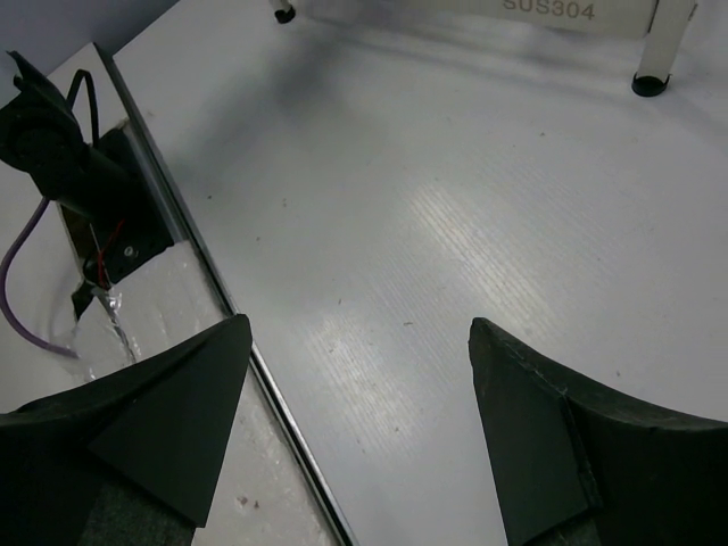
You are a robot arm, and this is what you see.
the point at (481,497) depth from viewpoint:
27 cm
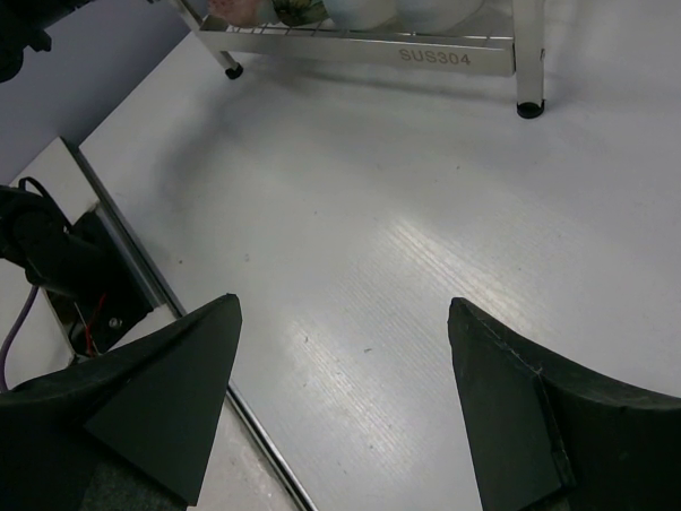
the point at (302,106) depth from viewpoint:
51 cm
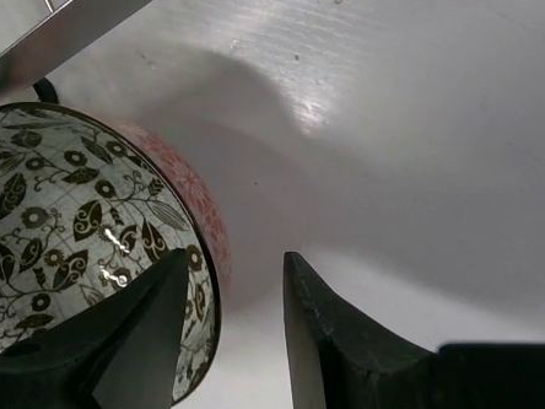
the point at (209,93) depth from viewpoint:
18 cm
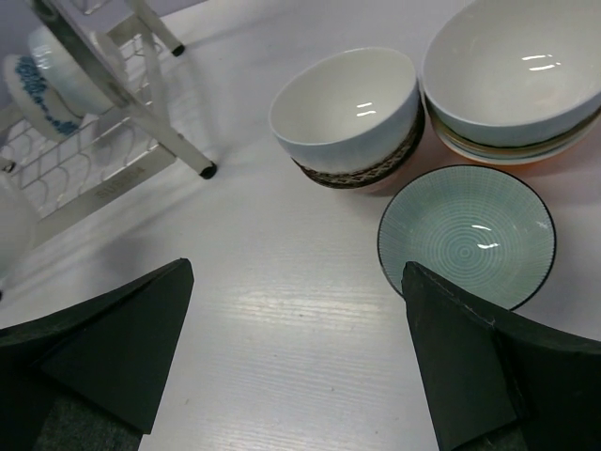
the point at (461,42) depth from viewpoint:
27 cm
